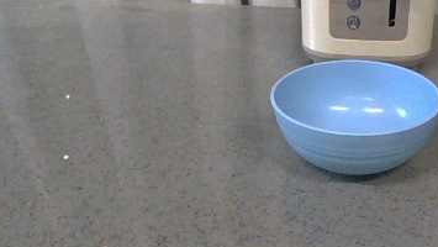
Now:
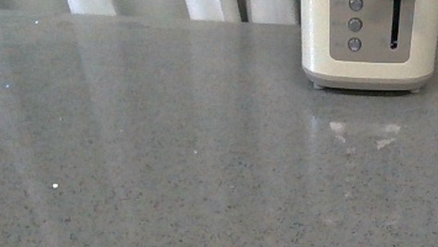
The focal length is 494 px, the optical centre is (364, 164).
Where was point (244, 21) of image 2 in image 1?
[245, 4]
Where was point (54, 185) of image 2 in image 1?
[65, 157]
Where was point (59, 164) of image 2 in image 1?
[69, 138]
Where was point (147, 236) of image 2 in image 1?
[156, 202]
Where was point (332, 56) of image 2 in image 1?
[331, 34]
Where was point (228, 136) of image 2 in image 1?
[231, 111]
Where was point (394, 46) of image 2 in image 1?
[392, 24]
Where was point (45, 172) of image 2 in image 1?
[55, 145]
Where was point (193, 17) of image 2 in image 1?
[194, 1]
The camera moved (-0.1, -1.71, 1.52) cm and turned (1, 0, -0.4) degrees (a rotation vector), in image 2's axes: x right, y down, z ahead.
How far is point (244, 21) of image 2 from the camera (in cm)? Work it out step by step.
Match in image 1: (245, 4)
Lens distortion: small
Corrected for the turn = (245, 4) rotated by (-1, 0, 0.4) degrees = (247, 13)
Shift in y = 13 - 21 = -8 px, too small to triangulate
Depth by eye ~ 78.2 cm
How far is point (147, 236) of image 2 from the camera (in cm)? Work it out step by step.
Match in image 1: (156, 202)
Lens distortion: small
Corrected for the turn = (156, 202) rotated by (-1, 0, 0.4) degrees = (155, 209)
Shift in y = 209 - 236 = -27 px
Pixels from centre = 209 - 164 = 45 px
Depth = (focal length * move down - pixels from centre * move ahead) / shift = (494 * (-1.71) - 45 * 1.52) / (-27) = (-844.74 - 68.4) / (-27) = -913.14 / (-27) = 33.8 cm
